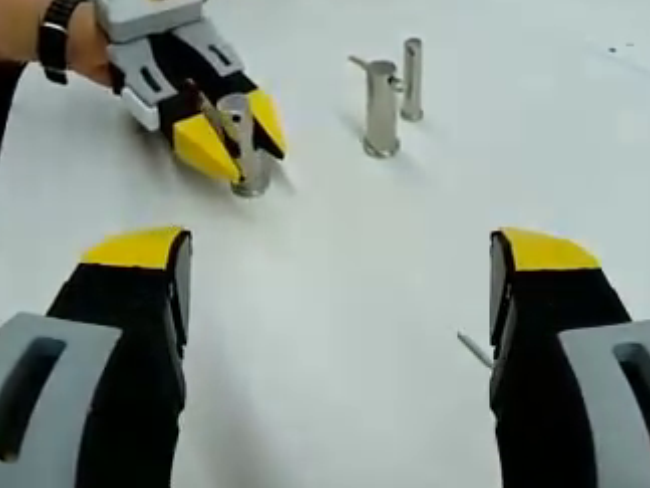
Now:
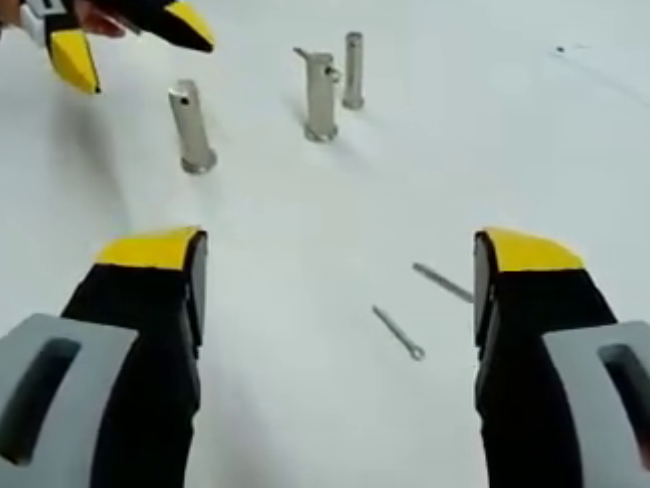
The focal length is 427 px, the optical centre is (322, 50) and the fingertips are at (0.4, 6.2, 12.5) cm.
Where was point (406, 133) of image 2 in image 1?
[461, 140]
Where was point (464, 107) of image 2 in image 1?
[522, 112]
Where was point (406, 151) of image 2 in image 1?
[469, 161]
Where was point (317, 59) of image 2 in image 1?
[378, 68]
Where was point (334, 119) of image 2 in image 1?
[396, 132]
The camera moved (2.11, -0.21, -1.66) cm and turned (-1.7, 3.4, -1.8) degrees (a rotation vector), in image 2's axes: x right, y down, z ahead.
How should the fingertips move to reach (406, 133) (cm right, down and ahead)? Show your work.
Same point in image 1: (461, 140)
Lens distortion: too large to triangulate
Estimated depth: about 31.6 cm
Right of the camera: about 6.4 cm
Down from the camera: about 6.3 cm
From the fingertips = (right, down, depth) - fingertips = (6.4, 6.3, 31.6) - (0.4, 6.2, 12.5) = (6.0, 0.1, 19.1) cm
Would the fingertips close on that exact spot? no
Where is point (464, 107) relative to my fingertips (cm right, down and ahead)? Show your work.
Same point in image 1: (522, 112)
Lens distortion: too large to triangulate
Estimated depth: about 34.3 cm
Right of the camera: about 11.9 cm
Down from the camera: about 4.8 cm
From the fingertips = (right, down, depth) - fingertips = (11.9, 4.8, 34.3) - (0.4, 6.2, 12.5) = (11.5, -1.4, 21.8) cm
Would the fingertips close on that exact spot? no
